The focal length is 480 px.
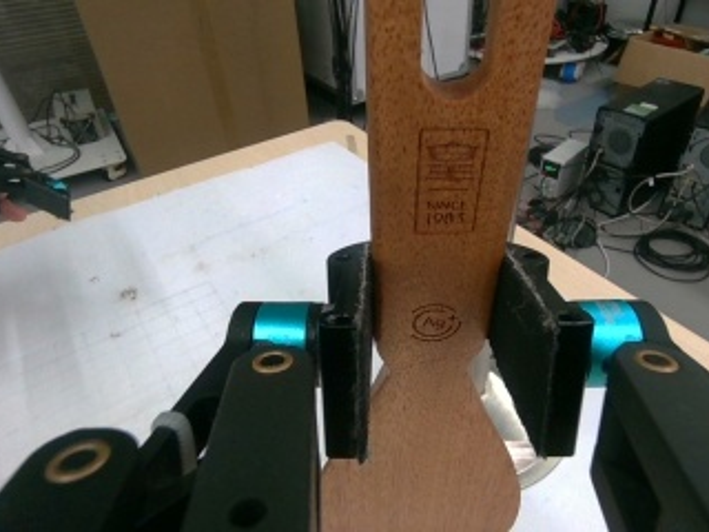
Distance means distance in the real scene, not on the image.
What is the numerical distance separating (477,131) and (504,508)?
3.51 inches

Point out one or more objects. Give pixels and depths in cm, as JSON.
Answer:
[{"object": "utensil", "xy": [435, 178], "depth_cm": 8.1}]

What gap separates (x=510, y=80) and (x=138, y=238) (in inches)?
22.32

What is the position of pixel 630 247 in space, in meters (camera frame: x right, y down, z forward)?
(0.876, -0.060, 1.475)

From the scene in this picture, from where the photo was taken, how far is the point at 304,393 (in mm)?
61

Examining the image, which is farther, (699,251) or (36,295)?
(699,251)

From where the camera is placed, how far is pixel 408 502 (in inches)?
4.33

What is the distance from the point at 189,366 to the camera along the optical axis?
415 mm

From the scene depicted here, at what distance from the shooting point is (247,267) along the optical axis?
51.3 cm

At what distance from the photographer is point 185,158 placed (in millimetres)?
2008

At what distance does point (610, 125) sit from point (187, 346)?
59.31 inches

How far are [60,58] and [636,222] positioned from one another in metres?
2.61

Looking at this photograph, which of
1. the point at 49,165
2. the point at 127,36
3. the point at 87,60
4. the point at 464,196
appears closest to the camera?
the point at 464,196

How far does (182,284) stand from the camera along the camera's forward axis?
1.640ft

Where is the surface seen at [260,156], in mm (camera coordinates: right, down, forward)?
(-141, -165, 735)

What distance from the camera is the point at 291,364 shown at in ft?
0.22

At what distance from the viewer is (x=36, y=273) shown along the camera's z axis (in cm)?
53.3

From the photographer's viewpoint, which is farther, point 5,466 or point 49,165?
point 49,165
